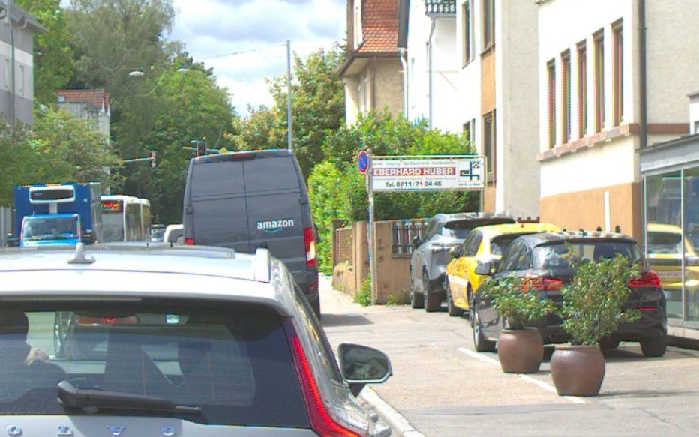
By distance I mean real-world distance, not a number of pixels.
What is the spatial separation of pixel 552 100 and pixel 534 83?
50cm

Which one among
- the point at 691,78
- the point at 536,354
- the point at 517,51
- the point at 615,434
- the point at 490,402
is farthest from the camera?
the point at 517,51

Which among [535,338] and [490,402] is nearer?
[490,402]

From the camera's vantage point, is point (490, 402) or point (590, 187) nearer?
point (490, 402)

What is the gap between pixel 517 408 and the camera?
22.2 metres

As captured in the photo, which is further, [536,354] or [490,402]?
[536,354]

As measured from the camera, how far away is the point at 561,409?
21678 millimetres

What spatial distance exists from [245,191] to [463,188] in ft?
48.8

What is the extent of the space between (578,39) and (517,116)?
961 cm

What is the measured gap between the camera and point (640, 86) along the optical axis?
39181mm

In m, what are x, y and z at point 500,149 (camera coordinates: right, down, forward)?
(3.38, -1.54, 57.92)

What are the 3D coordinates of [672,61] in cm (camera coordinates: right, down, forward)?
(465, -225, 3735)

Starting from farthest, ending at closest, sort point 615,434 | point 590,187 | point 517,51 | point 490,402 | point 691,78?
point 517,51 > point 590,187 > point 691,78 > point 490,402 > point 615,434

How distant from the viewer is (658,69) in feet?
123

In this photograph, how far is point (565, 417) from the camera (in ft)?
68.7

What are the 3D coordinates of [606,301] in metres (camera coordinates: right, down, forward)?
(2.28, 0.74, 22.96)

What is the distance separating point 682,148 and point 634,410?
9723 millimetres

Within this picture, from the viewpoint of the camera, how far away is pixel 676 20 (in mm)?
37376

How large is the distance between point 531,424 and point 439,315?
817 inches

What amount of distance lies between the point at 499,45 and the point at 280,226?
67.5 feet

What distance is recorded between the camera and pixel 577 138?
151ft

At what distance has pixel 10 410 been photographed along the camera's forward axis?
21.7 ft

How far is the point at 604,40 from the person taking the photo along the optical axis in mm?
42595
